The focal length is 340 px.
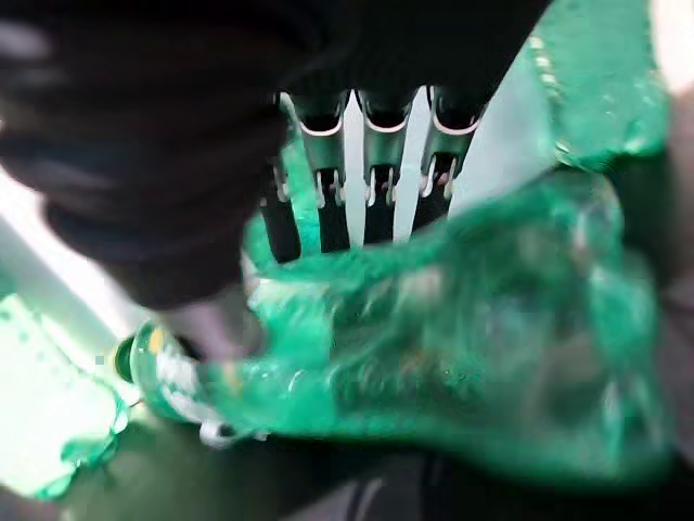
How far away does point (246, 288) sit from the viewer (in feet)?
0.32

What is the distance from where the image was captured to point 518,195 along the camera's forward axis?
156 mm

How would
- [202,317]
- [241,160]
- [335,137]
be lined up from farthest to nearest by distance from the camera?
[335,137], [202,317], [241,160]

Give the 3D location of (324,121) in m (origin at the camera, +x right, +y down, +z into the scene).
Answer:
(-0.002, -0.056, 0.123)

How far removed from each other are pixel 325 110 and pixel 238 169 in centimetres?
7.0

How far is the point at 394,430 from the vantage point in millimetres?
134

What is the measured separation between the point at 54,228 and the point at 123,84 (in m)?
0.03

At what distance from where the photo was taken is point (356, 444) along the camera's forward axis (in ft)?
0.51

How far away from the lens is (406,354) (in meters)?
0.14

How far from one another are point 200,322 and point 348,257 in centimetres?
7.5

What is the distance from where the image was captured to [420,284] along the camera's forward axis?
137 millimetres

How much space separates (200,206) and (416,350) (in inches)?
4.02

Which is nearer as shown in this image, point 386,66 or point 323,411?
point 386,66

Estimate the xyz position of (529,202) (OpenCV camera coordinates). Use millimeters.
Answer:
(88, -33, 152)

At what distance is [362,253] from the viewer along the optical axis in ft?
0.48

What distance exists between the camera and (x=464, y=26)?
0.06 m

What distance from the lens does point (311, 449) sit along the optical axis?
0.17m

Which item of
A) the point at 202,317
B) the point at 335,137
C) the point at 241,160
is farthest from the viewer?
the point at 335,137

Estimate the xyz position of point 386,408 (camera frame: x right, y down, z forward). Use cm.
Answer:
(2.2, 5.1, 13.3)

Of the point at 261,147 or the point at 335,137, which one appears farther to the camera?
the point at 335,137

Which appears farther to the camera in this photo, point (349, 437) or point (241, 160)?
point (349, 437)

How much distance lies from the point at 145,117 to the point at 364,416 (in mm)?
123
